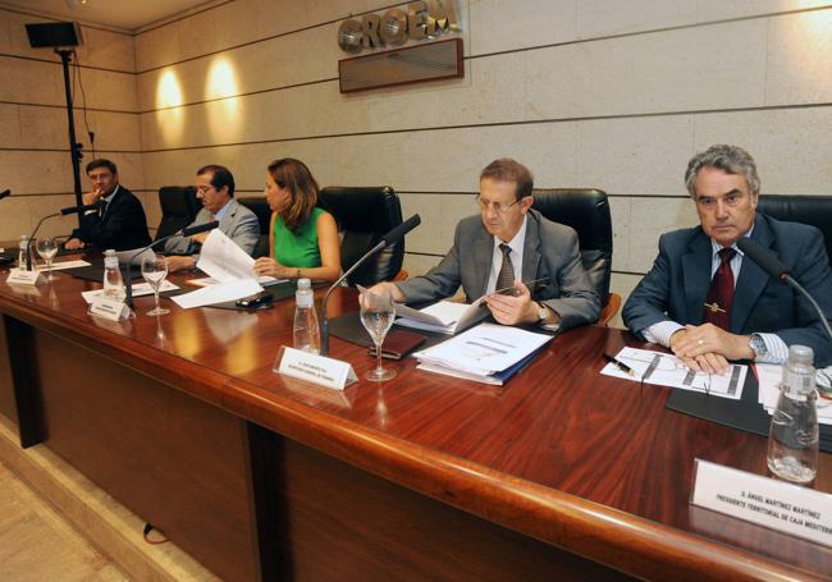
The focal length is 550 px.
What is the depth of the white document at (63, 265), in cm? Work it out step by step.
Edge pixels: (38, 269), (89, 262)
Real size parallel to the image plane ≈ 25.4 cm
Apparent size = √((89 − 38)² + (269 − 262)²) = 51 px
Depth = focal length × real size / apparent size = 550 × 25.4 / 51 = 273.9 cm
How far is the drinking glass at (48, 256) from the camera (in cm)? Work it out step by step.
Edge pixels: (49, 238), (49, 279)
Real size parallel to the image plane ≈ 18.8 cm
Apparent size = 279 − 238 = 41 px
Depth = focal length × real size / apparent size = 550 × 18.8 / 41 = 252.2 cm
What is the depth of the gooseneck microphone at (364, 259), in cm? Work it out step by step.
Edge pixels: (419, 214), (320, 352)
Real size parallel to the image plane ≈ 40.4 cm
Apparent size = √((419 − 320)² + (352 − 214)²) = 170 px
Depth = focal length × real size / apparent size = 550 × 40.4 / 170 = 130.7 cm
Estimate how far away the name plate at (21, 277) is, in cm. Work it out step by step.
Edge pixels: (8, 275), (38, 277)
Real size parallel to the image plane ≈ 12.7 cm
Apparent size = √((38 − 8)² + (277 − 275)²) = 30 px
Depth = focal length × real size / apparent size = 550 × 12.7 / 30 = 232.8 cm
